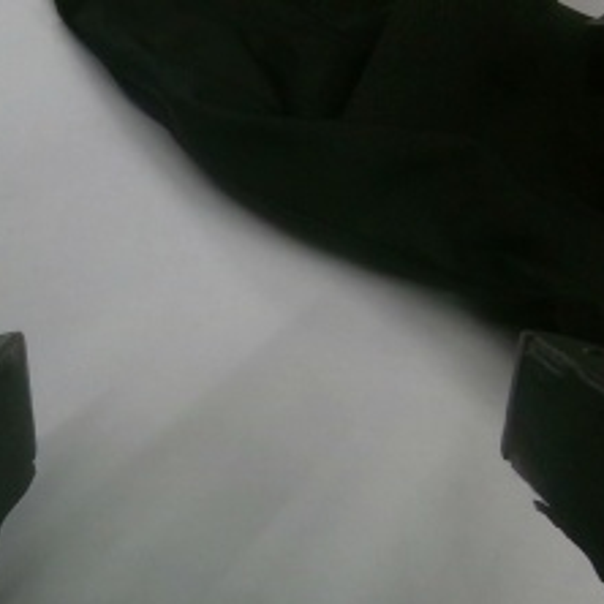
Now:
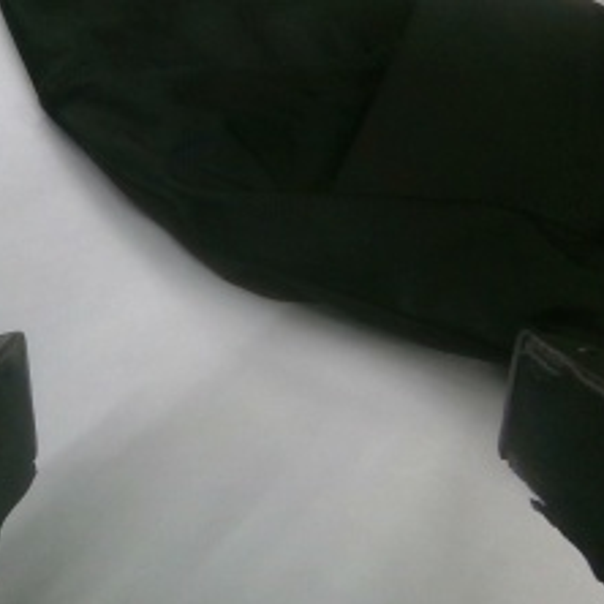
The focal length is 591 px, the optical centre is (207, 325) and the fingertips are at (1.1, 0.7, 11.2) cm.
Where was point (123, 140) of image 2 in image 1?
[135, 41]
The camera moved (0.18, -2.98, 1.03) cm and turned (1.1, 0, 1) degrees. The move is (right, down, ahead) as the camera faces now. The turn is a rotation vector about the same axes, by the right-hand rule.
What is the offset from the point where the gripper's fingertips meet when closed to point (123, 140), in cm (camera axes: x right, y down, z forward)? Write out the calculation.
In image 1: (135, 41)
Lens distortion: small
With the camera's turn undone = (135, 41) rotated by (-1.1, 0, -1) degrees = (131, 56)
Shift in y = 56 - 140 = -84 px
Pixels from centre = 56 - 325 = -269 px
Depth = (focal length · move down - pixels from centre · move ahead) / shift = (591 · (-2.98) - (-269) · 1.03) / (-84) = (-1761.18 - (-277.07)) / (-84) = -1484.11 / (-84) = 17.7 cm
Right of the camera = (x - centre x) · depth / focal length = (123 - 207) · 17.7 / 591 = -2.5 cm
Down from the camera = (y - centre y) · depth / focal length = (140 - 325) · 17.7 / 591 = -5.5 cm
Offset = (right, down, depth) - fingertips = (-2.5, -5.5, 17.7) - (1.1, 0.7, 11.2) = (-3.6, -6.2, 6.5) cm
Between the fingers? no
